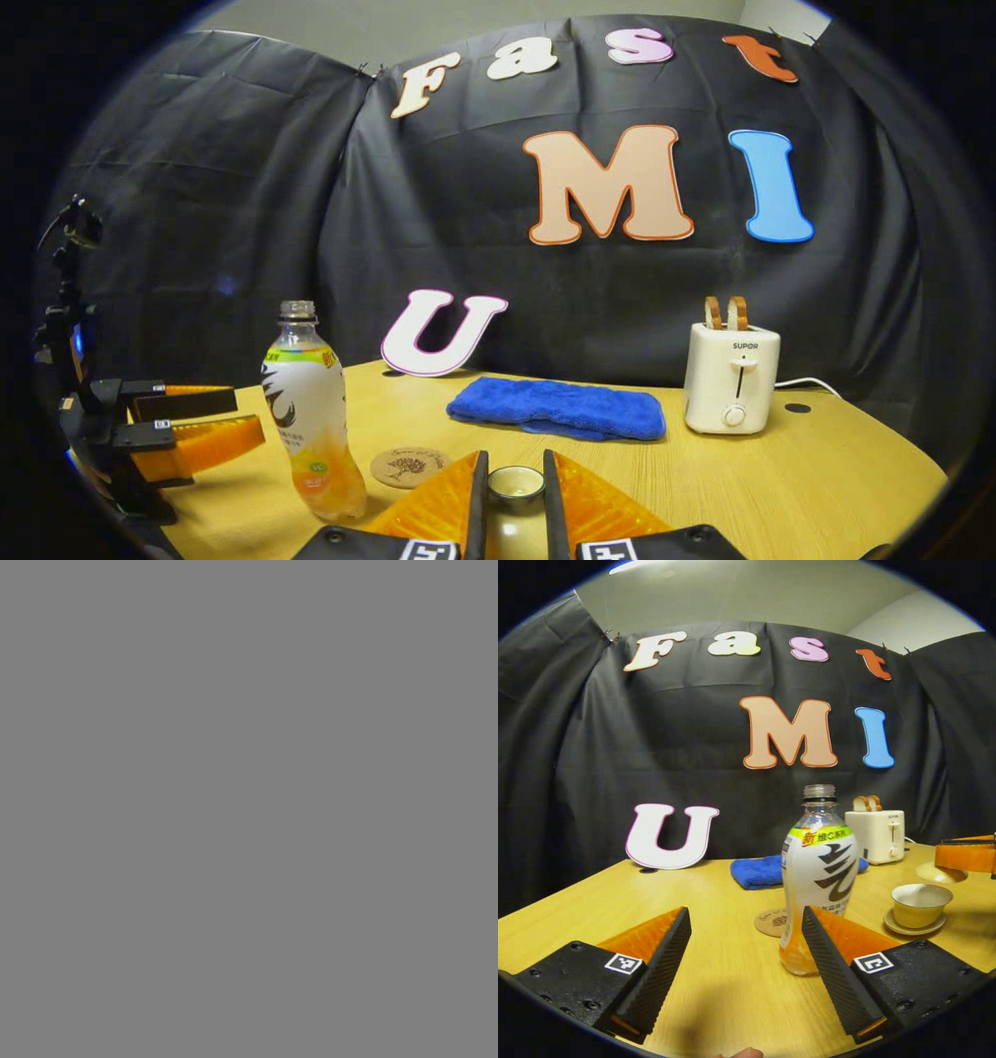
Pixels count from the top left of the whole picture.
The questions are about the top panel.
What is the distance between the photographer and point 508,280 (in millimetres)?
795

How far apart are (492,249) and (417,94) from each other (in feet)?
2.766

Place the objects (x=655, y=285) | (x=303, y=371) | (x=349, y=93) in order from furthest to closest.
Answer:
(x=349, y=93) → (x=655, y=285) → (x=303, y=371)

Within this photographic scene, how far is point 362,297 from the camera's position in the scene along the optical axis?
1003 mm

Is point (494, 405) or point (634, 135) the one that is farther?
point (634, 135)

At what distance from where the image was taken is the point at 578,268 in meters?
0.717

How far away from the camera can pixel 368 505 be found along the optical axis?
0.682ft

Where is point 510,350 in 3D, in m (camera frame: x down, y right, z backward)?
(0.200, 0.029, -0.785)

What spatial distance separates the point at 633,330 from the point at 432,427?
0.472m

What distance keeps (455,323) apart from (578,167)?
0.551 m

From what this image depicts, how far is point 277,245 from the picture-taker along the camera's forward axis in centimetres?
89.2

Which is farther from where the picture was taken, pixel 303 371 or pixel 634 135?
pixel 634 135

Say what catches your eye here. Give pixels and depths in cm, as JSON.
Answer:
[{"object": "teacup lid", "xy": [516, 531], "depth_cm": 8.7}]

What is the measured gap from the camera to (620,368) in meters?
0.659

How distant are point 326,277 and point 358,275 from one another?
15.4 centimetres

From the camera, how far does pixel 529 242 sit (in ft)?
2.550

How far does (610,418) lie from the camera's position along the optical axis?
372 mm

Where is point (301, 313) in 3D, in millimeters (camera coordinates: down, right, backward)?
(22, -130, -187)
